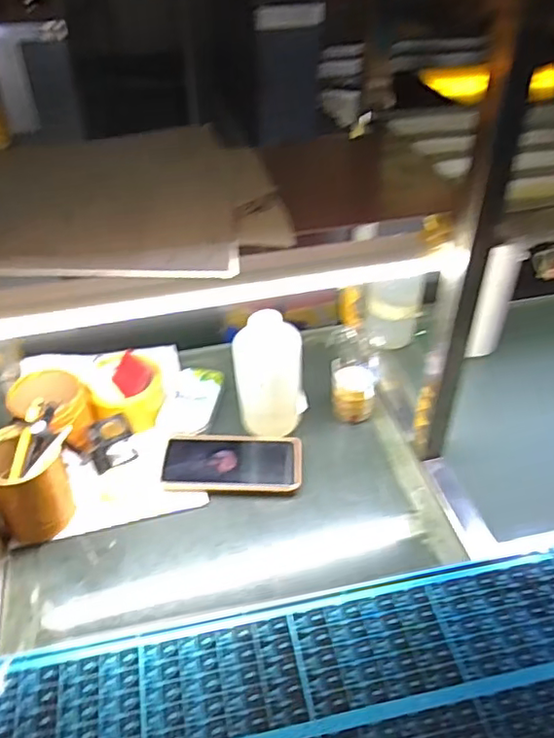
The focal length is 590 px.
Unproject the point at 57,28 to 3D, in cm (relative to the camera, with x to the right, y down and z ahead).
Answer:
(-48.8, -75.9, 131.9)

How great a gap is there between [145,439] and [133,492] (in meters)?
0.078

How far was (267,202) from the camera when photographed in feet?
1.765

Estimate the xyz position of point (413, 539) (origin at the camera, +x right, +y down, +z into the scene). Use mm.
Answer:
(153, 191, 664)

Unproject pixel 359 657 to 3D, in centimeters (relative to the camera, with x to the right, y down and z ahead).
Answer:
(7.7, 26.7, 55.0)

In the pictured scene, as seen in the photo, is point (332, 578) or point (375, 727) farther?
point (332, 578)

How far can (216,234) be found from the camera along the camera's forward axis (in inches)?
19.77

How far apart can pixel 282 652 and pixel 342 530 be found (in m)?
0.152

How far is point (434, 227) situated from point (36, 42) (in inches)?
46.10

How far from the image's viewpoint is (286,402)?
703mm

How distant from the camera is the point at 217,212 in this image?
0.521 meters

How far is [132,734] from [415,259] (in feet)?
1.626

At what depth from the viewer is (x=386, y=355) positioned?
35.12 inches

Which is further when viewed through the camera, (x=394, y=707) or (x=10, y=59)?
(x=10, y=59)

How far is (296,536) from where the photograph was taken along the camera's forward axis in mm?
648

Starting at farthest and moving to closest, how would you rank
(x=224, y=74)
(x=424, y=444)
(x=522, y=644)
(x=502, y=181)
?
(x=224, y=74) > (x=424, y=444) > (x=522, y=644) > (x=502, y=181)

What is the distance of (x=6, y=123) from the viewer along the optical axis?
1436mm

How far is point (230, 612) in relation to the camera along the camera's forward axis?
58.2 centimetres

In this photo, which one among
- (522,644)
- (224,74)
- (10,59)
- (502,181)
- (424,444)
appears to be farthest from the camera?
(224,74)

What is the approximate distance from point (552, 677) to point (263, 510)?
0.320 metres

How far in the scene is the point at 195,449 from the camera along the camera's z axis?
0.728 metres

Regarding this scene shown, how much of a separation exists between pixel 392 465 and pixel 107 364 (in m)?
0.391

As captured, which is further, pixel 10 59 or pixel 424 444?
pixel 10 59
